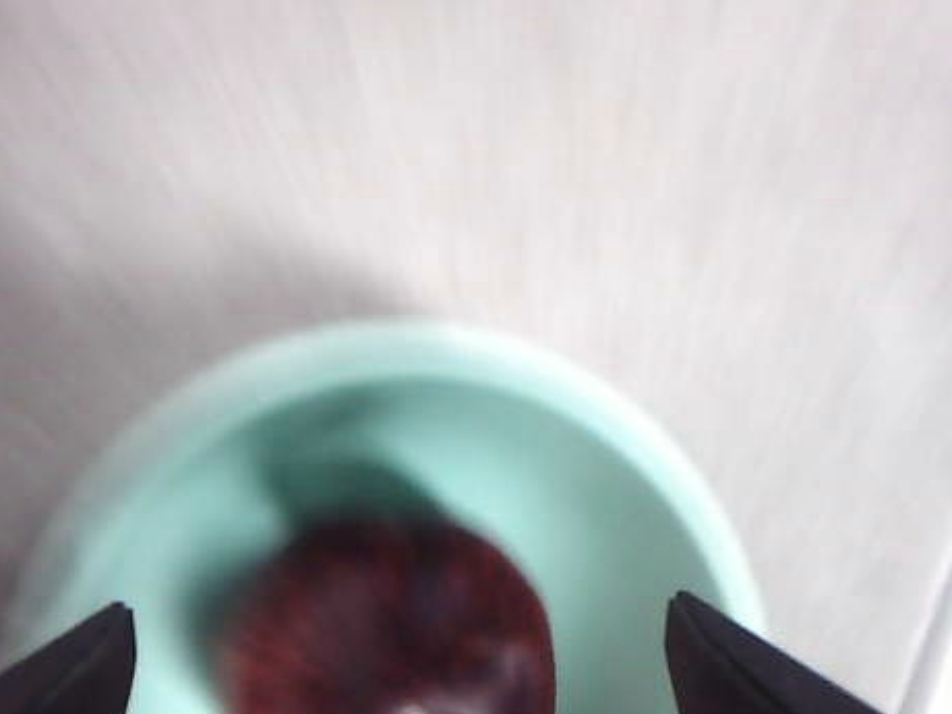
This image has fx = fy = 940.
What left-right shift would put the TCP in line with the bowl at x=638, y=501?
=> 1.6 in to the right
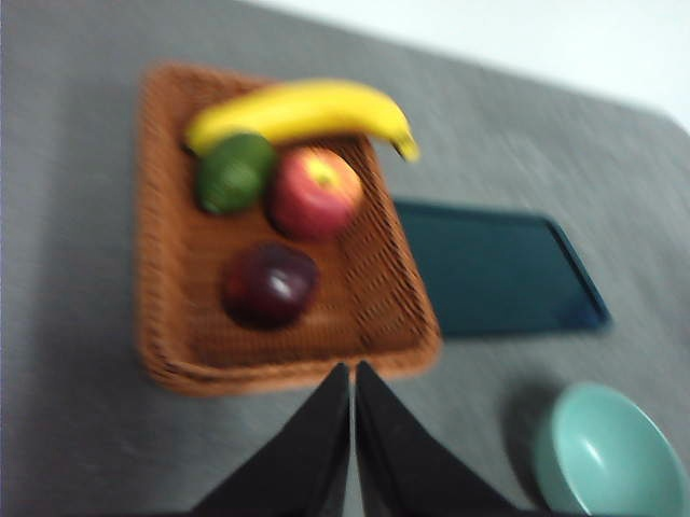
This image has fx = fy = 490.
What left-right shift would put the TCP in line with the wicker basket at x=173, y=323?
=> 4.4 in to the left
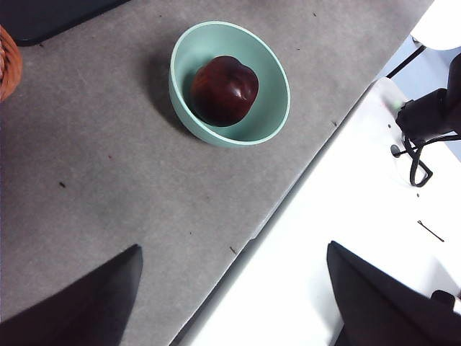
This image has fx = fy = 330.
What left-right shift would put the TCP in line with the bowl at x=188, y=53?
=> 1.8 in to the left
